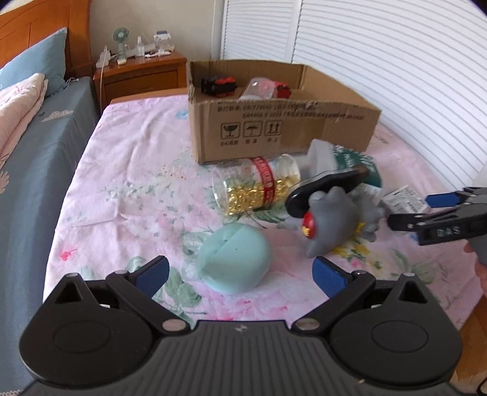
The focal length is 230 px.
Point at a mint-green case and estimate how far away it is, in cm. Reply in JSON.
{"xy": [236, 259], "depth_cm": 15.3}
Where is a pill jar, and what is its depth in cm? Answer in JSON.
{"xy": [259, 188], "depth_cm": 18.6}
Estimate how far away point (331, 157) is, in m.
0.21
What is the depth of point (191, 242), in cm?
18.4
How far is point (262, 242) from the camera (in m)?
0.16
